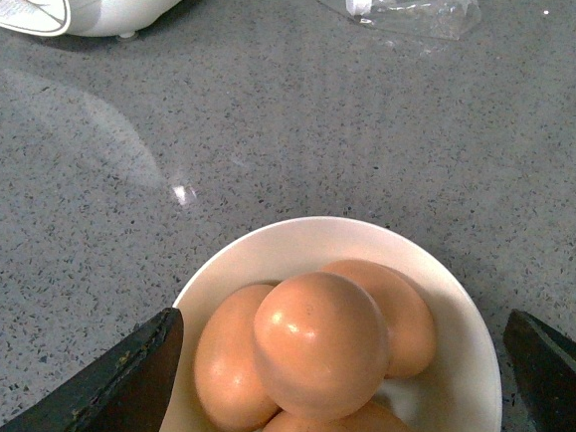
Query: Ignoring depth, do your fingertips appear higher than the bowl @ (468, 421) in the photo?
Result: yes
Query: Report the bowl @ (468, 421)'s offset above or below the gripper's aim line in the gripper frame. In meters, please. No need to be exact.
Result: down 0.05 m
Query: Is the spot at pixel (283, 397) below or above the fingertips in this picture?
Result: below
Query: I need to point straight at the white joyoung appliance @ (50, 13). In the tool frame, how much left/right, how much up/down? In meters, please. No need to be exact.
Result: left 0.19 m and up 0.07 m
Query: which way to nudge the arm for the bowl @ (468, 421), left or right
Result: right
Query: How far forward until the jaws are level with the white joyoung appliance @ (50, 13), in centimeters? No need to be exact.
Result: approx. 24 cm
